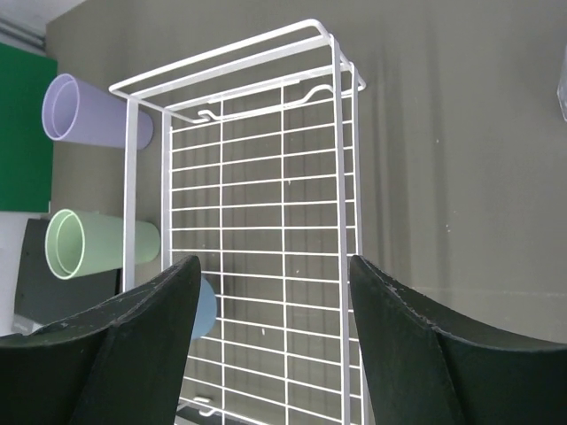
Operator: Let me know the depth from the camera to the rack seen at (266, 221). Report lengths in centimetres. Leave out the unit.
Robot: 43.2
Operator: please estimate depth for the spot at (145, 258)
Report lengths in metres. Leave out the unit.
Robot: 0.511
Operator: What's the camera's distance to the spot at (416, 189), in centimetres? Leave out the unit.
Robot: 34.6
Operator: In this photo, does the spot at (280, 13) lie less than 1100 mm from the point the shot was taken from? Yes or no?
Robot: Yes
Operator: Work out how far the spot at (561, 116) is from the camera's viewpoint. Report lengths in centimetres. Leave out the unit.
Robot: 29.1
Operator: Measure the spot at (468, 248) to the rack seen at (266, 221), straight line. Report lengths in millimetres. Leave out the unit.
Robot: 224
